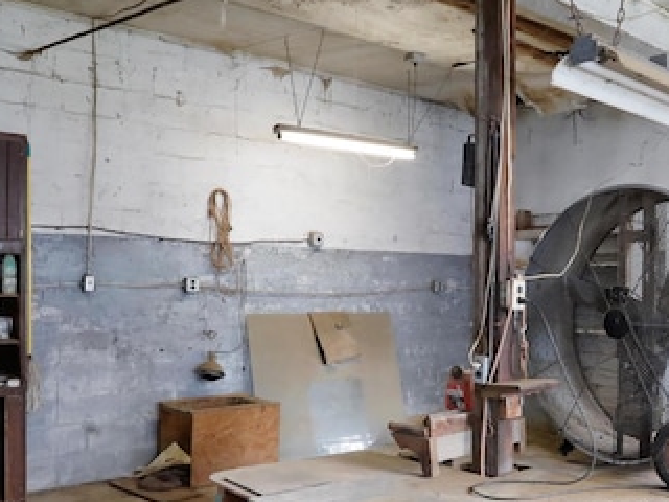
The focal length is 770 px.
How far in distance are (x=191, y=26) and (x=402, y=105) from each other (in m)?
2.16

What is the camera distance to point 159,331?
5362mm

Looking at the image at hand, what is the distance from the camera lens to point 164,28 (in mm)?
5331

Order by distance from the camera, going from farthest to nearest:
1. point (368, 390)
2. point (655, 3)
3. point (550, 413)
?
point (368, 390) > point (655, 3) > point (550, 413)

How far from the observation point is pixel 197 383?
5.50 meters

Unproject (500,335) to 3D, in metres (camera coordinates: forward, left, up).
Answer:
(3.12, -0.69, -0.35)

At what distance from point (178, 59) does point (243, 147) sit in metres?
0.74

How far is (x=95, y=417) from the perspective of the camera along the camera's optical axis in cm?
507

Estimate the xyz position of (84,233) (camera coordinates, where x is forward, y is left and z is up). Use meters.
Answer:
(5.12, 1.57, 0.10)

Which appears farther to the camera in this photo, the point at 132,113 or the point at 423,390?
the point at 423,390

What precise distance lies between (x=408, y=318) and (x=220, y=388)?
6.12 feet

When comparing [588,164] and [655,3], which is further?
[588,164]

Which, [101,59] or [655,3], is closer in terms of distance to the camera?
[655,3]

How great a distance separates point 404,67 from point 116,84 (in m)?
2.11

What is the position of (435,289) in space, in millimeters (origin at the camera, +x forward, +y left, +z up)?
(6897, -921, -353)

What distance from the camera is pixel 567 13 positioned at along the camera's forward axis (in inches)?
155

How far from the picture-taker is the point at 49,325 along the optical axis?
195 inches

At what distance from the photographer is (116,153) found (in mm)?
5266

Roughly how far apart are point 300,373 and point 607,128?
3467 mm

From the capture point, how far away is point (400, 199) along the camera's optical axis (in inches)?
265

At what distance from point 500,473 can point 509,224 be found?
1.02m

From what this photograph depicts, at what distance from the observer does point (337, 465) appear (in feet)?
9.76

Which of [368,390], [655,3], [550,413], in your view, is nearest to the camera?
[550,413]
